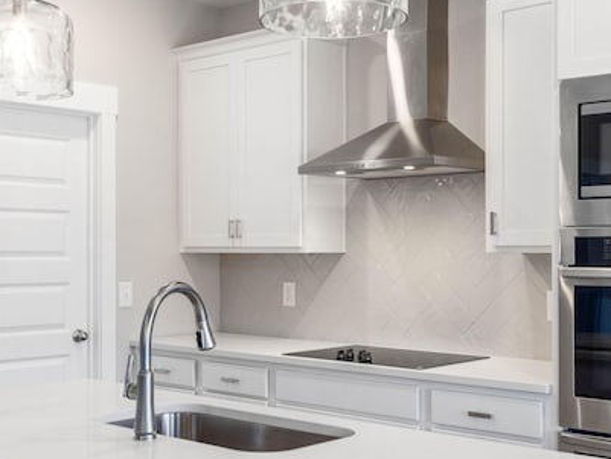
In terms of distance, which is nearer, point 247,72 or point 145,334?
point 145,334

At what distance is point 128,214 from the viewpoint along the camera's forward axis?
4728mm

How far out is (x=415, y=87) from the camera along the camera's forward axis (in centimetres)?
401

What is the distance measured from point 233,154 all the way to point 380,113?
2.55ft

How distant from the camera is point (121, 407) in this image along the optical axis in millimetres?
2668

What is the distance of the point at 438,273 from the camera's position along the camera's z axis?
13.8 feet

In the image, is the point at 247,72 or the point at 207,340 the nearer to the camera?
the point at 207,340

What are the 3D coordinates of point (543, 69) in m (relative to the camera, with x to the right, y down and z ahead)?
(0.88, -0.59, 3.49)

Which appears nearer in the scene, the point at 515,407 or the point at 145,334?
the point at 145,334

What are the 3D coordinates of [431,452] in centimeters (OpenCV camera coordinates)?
(29, 51, 212)

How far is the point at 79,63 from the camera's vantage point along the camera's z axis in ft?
14.7

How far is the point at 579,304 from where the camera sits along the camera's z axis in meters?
3.14

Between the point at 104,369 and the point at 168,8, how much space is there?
75.5 inches

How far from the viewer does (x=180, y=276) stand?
4976mm

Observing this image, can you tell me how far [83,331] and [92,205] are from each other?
627 millimetres

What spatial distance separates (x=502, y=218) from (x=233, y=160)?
1570mm

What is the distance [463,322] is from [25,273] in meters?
2.02

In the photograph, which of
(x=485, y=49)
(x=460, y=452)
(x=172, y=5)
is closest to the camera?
(x=460, y=452)

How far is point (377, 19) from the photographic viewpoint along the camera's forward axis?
2.10m

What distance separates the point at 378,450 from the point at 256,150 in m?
2.62

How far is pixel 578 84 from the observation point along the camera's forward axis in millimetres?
3158

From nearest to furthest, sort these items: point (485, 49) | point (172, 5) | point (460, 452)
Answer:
point (460, 452), point (485, 49), point (172, 5)

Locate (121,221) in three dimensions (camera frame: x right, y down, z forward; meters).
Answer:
(-0.93, -0.04, 4.69)
